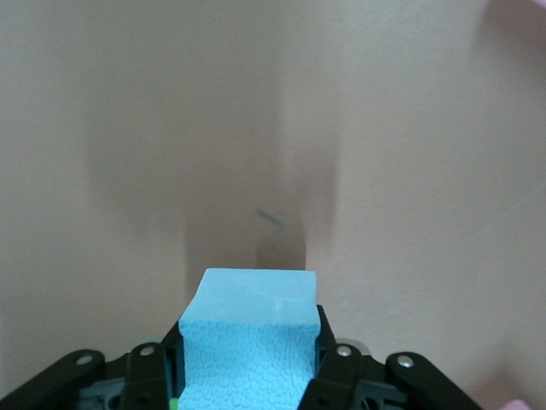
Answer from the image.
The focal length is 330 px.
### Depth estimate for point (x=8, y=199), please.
Approx. 20.3 centimetres

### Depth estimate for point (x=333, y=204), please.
Approx. 19.3 centimetres

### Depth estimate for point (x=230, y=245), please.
Approx. 20.0 centimetres

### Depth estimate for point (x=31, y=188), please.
Approx. 20.2 centimetres

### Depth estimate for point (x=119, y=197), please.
Approx. 19.9 centimetres

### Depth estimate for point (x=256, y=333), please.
Approx. 13.2 centimetres

